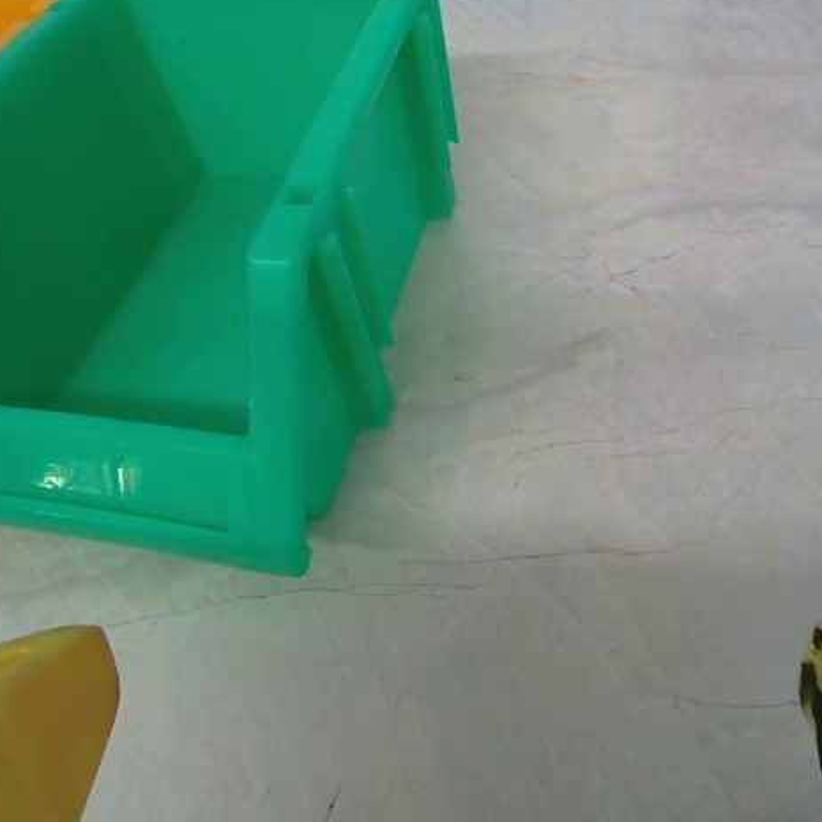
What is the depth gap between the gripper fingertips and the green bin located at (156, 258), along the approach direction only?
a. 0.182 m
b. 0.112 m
a.
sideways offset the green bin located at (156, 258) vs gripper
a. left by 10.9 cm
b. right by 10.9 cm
a.
